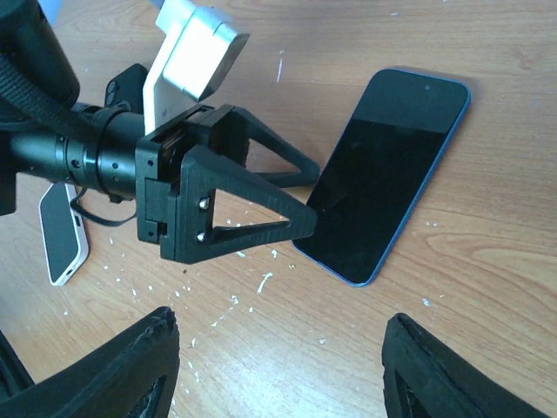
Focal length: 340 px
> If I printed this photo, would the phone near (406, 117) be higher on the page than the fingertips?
Yes.
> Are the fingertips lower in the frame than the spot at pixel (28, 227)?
Yes.
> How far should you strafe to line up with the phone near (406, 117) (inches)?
It comes to 3.3 inches right.
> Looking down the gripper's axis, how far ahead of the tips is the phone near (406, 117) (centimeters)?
16.3 centimeters.
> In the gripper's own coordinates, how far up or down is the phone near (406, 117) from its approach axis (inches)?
Move the gripper 0.8 inches up.
